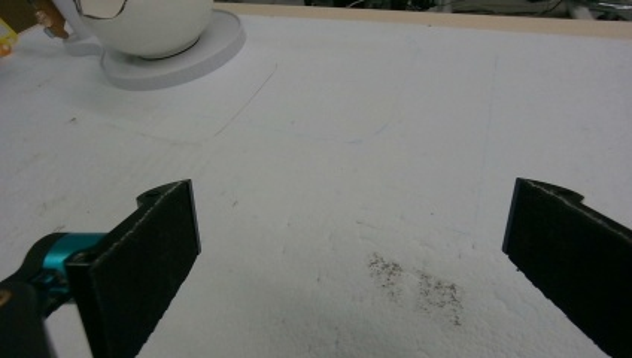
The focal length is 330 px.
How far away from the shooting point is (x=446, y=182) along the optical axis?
0.696 ft

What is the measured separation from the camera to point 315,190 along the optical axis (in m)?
0.221

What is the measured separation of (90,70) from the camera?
1.267 ft

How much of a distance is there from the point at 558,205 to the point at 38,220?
1.005 ft

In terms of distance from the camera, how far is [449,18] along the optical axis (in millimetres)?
365

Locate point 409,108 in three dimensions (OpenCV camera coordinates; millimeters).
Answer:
(77, -58, 266)

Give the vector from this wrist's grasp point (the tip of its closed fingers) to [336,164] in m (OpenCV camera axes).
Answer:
(0.006, -0.016, 0.122)

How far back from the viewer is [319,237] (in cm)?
19.6

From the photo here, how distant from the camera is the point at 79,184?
254 millimetres

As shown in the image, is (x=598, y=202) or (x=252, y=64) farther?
(x=252, y=64)

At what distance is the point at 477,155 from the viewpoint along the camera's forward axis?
0.223 meters

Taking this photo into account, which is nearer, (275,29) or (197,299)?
(197,299)

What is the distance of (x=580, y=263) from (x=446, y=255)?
4.39 inches

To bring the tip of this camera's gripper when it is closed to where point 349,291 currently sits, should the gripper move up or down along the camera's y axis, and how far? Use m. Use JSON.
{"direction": "down", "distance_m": 0.054}

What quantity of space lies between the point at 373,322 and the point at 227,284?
0.273 feet

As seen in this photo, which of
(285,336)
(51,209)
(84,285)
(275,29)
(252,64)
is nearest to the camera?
(84,285)

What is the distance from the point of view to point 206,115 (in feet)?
0.964

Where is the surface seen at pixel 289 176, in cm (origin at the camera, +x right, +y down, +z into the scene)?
(-1.8, -0.1, 23.2)

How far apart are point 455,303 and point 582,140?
0.155 metres

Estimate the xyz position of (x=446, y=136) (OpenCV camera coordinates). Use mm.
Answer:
(97, -31, 240)

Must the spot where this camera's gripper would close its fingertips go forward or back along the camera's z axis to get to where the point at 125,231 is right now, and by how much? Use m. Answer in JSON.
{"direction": "back", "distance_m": 0.048}

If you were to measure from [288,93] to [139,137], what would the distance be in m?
0.138

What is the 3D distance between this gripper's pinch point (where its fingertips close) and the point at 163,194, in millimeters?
57

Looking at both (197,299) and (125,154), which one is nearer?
(197,299)

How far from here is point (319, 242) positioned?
0.638 ft

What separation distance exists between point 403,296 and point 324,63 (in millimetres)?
241

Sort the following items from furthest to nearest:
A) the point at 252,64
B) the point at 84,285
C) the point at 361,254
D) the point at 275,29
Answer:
the point at 275,29 > the point at 252,64 > the point at 361,254 > the point at 84,285
